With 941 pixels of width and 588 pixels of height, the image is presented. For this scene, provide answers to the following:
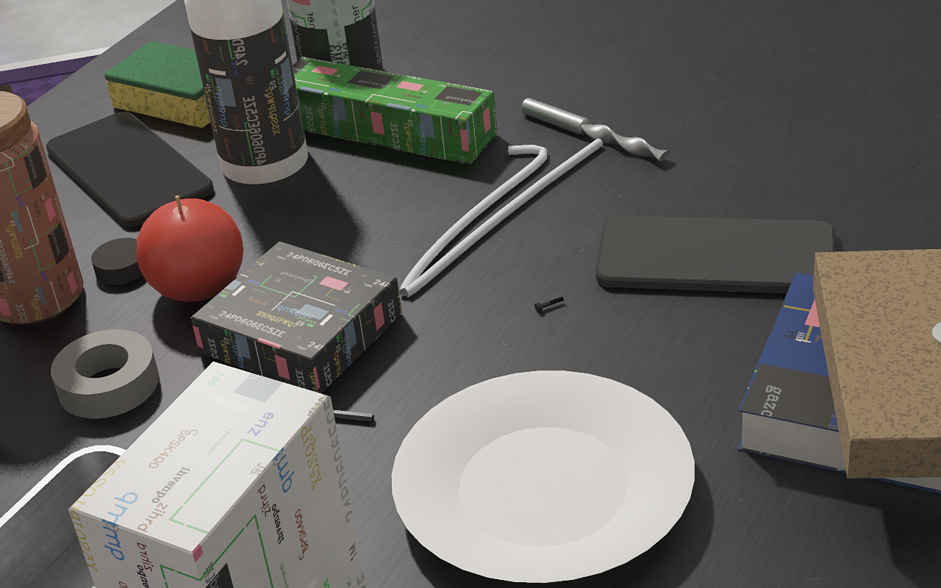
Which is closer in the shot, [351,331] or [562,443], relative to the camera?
[562,443]

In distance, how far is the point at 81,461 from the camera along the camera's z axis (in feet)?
2.601

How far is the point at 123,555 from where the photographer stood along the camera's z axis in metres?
0.582

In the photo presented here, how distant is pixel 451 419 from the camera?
2.761ft

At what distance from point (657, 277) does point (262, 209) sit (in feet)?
0.953

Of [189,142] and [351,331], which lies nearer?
[351,331]

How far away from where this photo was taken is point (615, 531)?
769mm

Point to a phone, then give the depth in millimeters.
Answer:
(709, 253), 954 millimeters

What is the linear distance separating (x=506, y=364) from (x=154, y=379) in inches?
8.33

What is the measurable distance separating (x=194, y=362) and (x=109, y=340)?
52mm

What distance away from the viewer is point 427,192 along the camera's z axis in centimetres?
105.3

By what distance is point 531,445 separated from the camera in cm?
83.2

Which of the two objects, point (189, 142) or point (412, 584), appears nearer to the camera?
point (412, 584)

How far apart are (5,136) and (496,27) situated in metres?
0.477

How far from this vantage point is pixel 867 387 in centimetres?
76.9

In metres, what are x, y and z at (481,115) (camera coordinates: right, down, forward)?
(0.008, -0.127, 1.075)

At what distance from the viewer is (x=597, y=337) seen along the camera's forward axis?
90.9cm

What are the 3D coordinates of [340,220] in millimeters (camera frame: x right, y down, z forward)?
(-90, -50, 1034)
